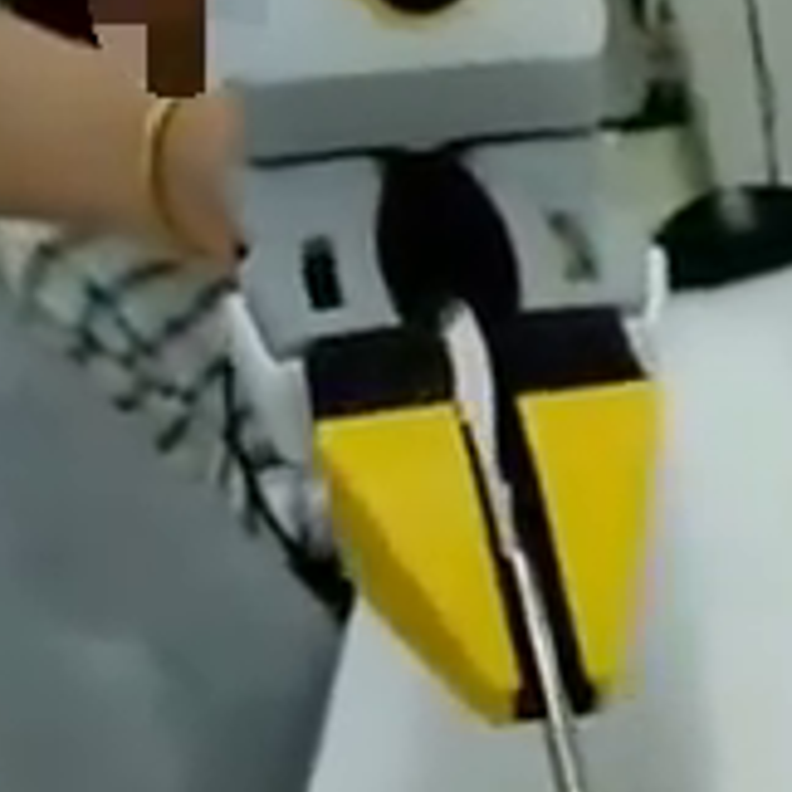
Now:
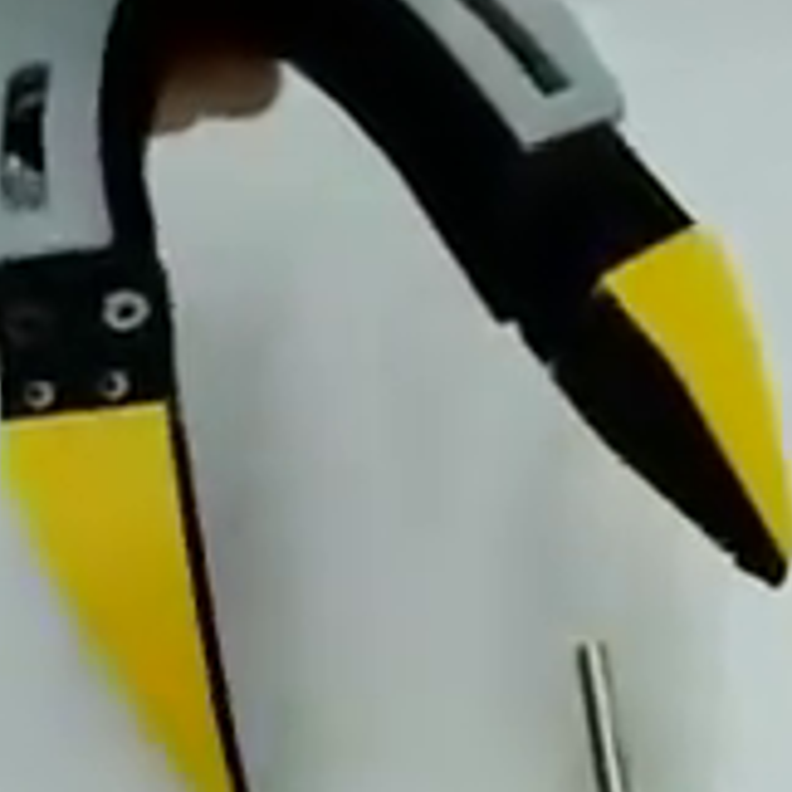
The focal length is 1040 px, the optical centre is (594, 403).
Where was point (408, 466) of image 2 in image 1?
[721, 708]
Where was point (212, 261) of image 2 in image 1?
hidden
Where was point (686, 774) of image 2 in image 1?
out of view
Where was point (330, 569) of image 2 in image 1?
out of view
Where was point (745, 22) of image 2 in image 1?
out of view
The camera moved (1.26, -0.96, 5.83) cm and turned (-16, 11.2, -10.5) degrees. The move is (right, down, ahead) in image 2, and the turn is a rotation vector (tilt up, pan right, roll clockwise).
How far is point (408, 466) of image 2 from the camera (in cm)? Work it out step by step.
Same point in image 1: (721, 708)
Lens distortion: too large to triangulate
Estimated depth ≈ 22.8 cm
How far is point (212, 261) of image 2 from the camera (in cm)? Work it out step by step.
Same point in image 1: hidden, so can't triangulate
Estimated depth ≈ 28.3 cm
